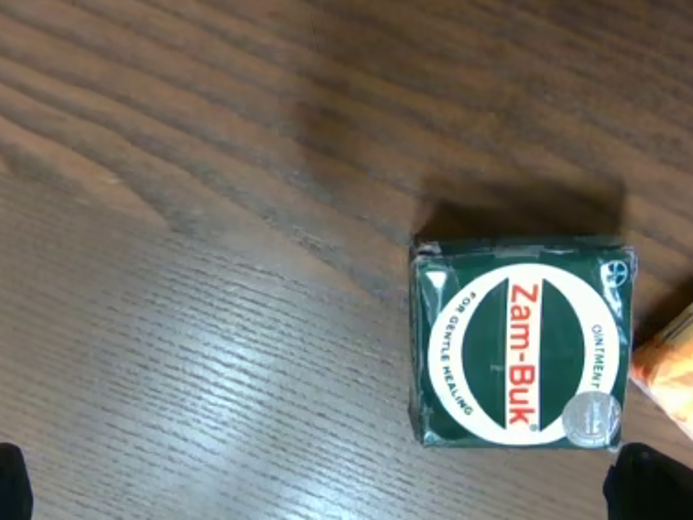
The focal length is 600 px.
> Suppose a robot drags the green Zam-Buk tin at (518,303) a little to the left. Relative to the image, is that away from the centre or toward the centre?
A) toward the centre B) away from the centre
A)
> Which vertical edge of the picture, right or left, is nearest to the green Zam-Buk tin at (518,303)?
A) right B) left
A)
